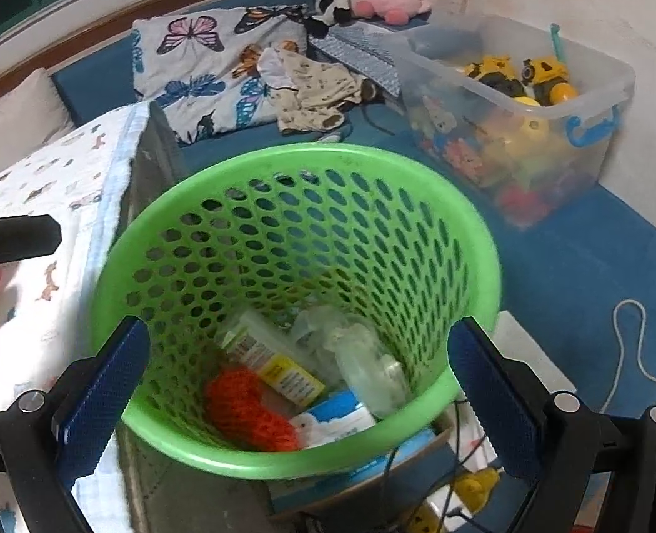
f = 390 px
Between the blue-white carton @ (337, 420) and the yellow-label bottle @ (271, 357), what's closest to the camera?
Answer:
The blue-white carton.
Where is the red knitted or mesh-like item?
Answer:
It is inside the green basket.
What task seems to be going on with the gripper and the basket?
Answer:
Putting items in or taking them out
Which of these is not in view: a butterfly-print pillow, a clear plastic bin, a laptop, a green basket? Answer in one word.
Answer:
Laptop
